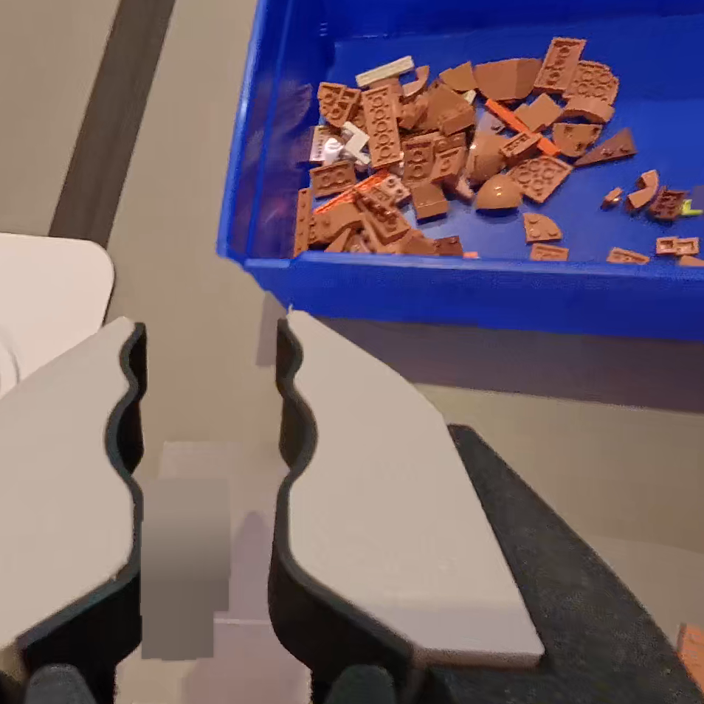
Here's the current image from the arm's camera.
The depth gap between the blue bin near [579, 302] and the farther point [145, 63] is 13.3 centimeters.
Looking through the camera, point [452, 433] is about 9.8 centimeters away.
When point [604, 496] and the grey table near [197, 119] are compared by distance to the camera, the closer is point [604, 496].
